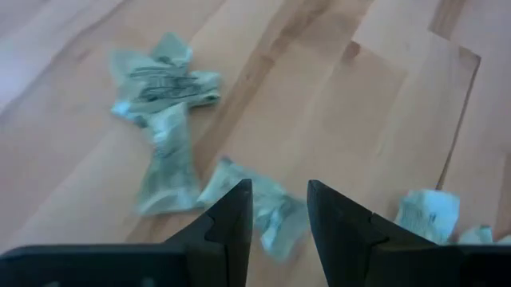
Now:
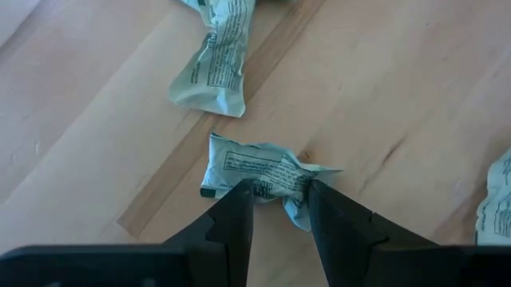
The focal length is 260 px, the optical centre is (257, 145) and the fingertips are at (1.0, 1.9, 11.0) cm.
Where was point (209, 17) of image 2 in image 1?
[152, 135]
